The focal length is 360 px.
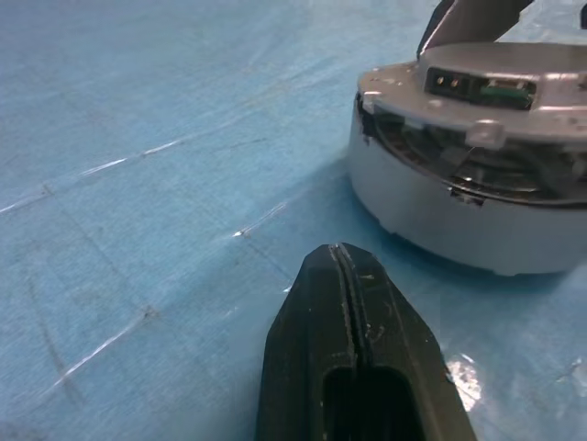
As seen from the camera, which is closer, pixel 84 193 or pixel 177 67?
pixel 84 193

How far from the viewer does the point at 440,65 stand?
0.322 ft

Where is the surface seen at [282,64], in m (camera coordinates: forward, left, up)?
(0.219, 0.007, 0.098)

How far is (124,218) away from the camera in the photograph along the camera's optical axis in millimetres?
127

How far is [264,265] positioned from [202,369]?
3.6cm

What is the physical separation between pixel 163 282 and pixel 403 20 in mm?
286

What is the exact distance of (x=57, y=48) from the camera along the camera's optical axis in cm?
22.4

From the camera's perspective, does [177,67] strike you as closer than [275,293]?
No

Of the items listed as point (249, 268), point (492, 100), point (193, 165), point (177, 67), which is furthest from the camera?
point (177, 67)

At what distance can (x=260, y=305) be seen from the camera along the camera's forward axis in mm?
105

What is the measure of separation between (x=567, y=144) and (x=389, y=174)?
0.138ft

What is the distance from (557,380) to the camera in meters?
0.098

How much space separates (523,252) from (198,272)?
92mm

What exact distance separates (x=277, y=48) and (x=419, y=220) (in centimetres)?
18.4

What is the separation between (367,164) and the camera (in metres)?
0.112

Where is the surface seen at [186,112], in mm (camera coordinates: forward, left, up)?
(176, 53, 55)

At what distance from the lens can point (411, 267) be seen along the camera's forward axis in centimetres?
11.7

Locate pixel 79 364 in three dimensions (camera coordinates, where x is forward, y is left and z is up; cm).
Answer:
(9.2, 5.5, -3.6)

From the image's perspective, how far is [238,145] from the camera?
0.522 feet

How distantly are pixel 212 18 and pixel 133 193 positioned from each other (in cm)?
19.8

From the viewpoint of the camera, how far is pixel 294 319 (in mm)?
70

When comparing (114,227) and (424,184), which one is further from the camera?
(114,227)

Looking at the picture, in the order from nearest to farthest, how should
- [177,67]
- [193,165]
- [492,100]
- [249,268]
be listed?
[492,100]
[249,268]
[193,165]
[177,67]
